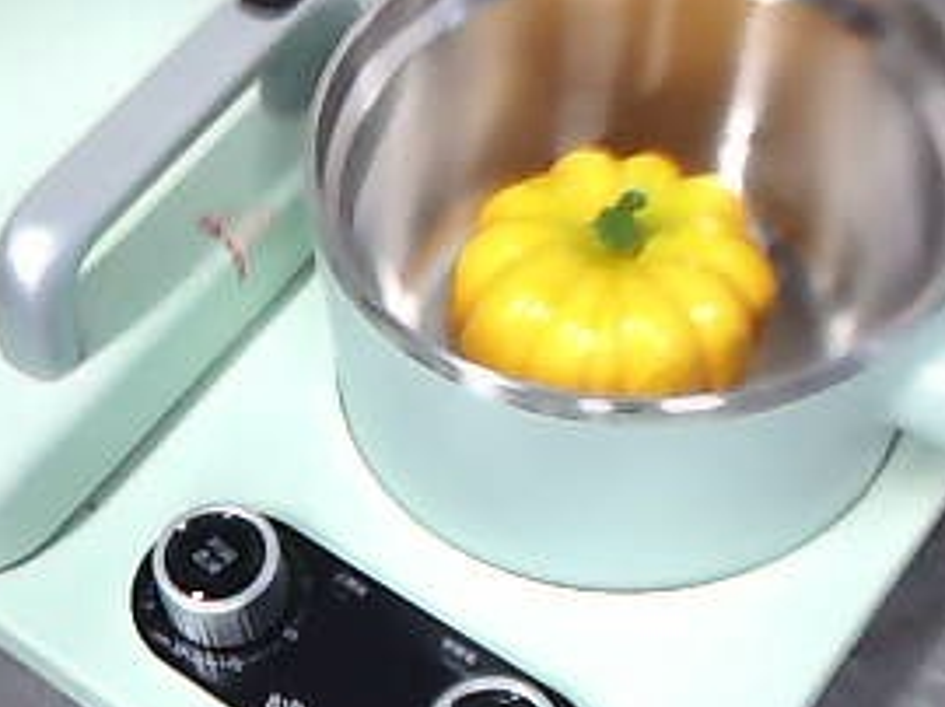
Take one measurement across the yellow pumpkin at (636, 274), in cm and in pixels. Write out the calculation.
Actual size ≈ 7.8 cm
Edge pixels: (457, 263), (775, 284)
Size in the image = √((775 - 457)² + (284 - 263)²) = 319 px
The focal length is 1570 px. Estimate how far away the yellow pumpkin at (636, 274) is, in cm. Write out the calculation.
Distance from the camera = focal length × actual size / size in the image = 1570 × 7.8 / 319 = 38.4 cm
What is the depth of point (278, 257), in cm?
45.2
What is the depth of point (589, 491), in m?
0.36
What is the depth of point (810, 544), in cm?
40.2
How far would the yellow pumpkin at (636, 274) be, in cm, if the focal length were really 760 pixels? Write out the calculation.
Distance from the camera = focal length × actual size / size in the image = 760 × 7.8 / 319 = 18.6 cm
